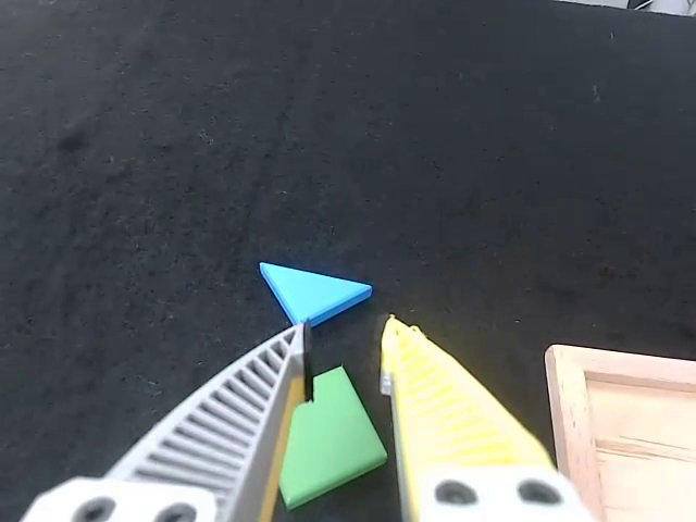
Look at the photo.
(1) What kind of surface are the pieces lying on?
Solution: A black, cloth-like surface
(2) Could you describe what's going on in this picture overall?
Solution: A two-fingered gripper, with one grey finger and one yellow finger, reaches over a black surface. A flat blue triangle and a flat green piece lie near its fingertips. Part of a light wooden tray or box is visible at the right edge.
(3) Which is closer: the spot at (693, 296), the spot at (418, 154)?
Solution: spot at (693, 296)
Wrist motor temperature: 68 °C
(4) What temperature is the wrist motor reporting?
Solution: 68 °C
(5) How far does the spot at (675, 198) lie from the point of view of this shot in cm? Just the number.
Solution: 21.2
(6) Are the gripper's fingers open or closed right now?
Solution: Open
